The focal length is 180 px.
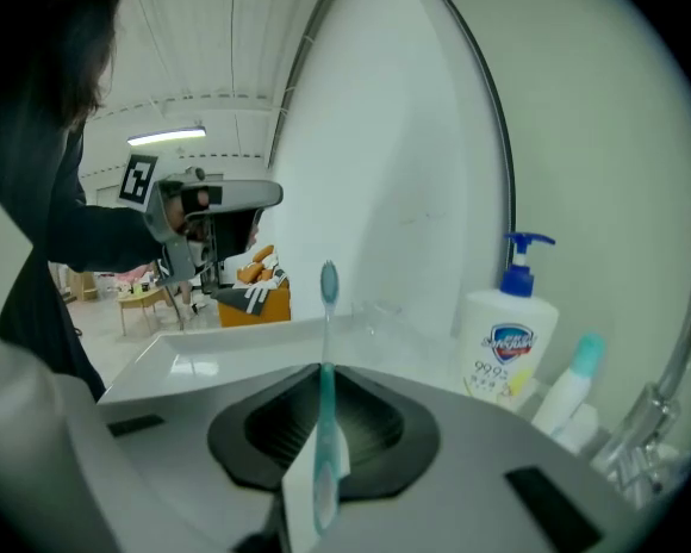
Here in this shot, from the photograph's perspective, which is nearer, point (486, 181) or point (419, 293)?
point (486, 181)

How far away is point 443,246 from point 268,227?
3.613 metres

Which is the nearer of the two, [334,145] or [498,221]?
[498,221]

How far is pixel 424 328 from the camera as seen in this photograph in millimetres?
319

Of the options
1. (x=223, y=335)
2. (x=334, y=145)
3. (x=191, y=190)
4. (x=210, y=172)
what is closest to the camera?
(x=191, y=190)

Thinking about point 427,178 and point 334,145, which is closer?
point 427,178

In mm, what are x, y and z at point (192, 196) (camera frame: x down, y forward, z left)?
(-83, 138, 154)

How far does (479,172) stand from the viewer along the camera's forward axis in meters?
0.234

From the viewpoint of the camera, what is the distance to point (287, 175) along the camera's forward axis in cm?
158.9

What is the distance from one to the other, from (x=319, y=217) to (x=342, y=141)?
347mm

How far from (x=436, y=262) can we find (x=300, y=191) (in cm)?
109.2

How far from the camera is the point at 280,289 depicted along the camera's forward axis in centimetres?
160.7

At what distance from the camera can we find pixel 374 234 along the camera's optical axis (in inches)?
17.58

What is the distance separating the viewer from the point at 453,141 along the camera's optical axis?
22.6cm

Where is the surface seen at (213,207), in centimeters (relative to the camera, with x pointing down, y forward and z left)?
(-6.9, 14.7, 13.0)

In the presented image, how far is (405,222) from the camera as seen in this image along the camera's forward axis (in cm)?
34.8

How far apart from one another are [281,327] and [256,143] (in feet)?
11.472

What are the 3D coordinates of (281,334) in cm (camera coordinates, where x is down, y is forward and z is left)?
(11.2, 32.5, 12.2)

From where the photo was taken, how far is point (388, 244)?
1.318 feet

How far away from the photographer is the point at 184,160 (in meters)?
2.369

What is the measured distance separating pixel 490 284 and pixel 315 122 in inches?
43.05

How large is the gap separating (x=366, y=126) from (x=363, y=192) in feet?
0.640

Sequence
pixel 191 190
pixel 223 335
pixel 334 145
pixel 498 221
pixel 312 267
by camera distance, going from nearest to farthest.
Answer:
pixel 191 190, pixel 498 221, pixel 223 335, pixel 334 145, pixel 312 267
